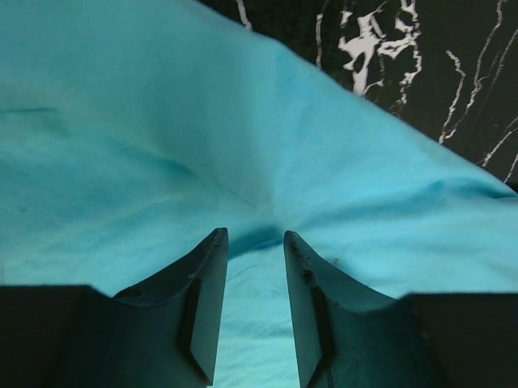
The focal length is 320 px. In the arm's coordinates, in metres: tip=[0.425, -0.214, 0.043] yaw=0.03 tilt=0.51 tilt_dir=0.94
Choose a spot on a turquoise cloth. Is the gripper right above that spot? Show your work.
Turquoise cloth: at (160, 124)
Where the gripper would land: (241, 212)
Gap right in the image ≈ -0.035 m
Gap up in the image ≈ 0.051 m
Image right, in the arm's axes = (cos(yaw), sin(yaw)) = (cos(0.03), sin(0.03)) = (1.000, 0.030)
Image up, in the arm's axes = (-sin(yaw), cos(yaw)) = (-0.030, 1.000)
Move = gap right × image right + gap up × image up = -0.035 × (1.000, 0.030) + 0.051 × (-0.030, 1.000) = (-0.037, 0.050) m
Goal = tip + move = (0.425, -0.214) + (-0.037, 0.050) = (0.388, -0.164) m
Distance to move = √((-0.037)² + 0.050²) = 0.062 m
Lined up (within 0.02 m)? 0.062 ≥ 0.02, so no
